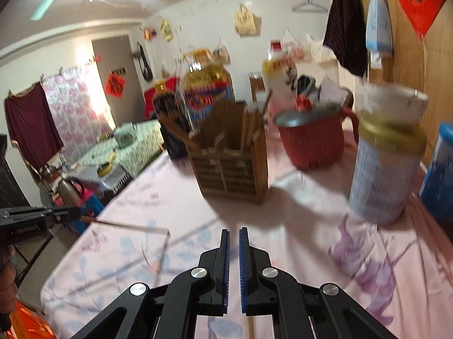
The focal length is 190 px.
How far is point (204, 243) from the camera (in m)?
0.333
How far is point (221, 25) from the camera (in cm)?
191.0
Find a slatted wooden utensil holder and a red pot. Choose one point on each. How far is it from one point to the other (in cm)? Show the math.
Slatted wooden utensil holder: pixel (226, 170), depth ≈ 37.0 cm
Red pot: pixel (311, 131), depth ≈ 36.7 cm
Difference across the image ≈ 19.0 cm
Depth difference = 37.0 - 36.7 = 0.3 cm
Distance = sqrt(difference across the image^2 + depth difference^2) = sqrt(19.0^2 + 0.3^2) = 19.0 cm
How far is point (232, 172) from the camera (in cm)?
36.7
